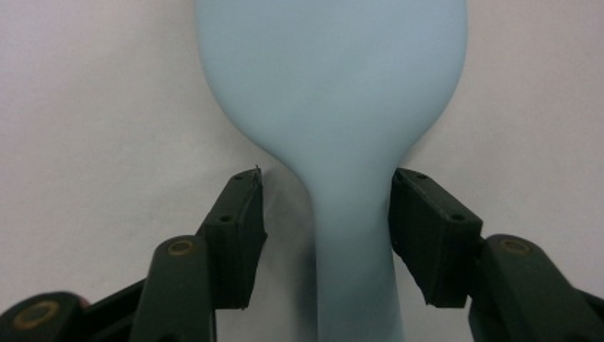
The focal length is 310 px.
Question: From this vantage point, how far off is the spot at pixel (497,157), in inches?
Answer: 4.6 inches

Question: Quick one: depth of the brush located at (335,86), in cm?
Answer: 7.1 centimetres

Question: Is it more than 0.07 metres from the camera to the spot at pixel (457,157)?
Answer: yes

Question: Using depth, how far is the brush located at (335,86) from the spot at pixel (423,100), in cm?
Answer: 2.2 centimetres

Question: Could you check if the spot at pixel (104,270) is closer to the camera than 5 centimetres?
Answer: no

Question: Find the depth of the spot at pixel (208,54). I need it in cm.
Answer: 7.2 centimetres

